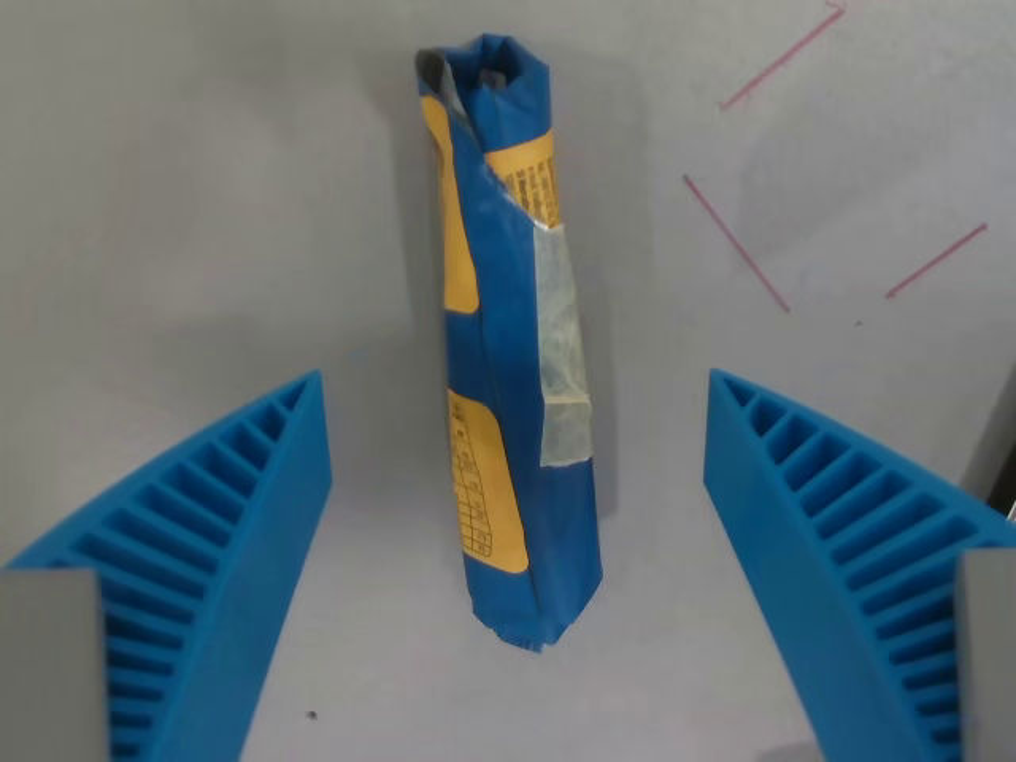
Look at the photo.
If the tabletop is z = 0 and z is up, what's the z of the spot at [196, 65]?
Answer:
0 millimetres
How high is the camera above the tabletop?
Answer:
234 millimetres
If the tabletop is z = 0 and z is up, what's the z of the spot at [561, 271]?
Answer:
30 millimetres
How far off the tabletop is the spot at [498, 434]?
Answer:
30 millimetres
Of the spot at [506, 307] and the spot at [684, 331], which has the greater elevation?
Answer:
The spot at [506, 307]
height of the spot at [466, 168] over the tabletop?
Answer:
34 millimetres
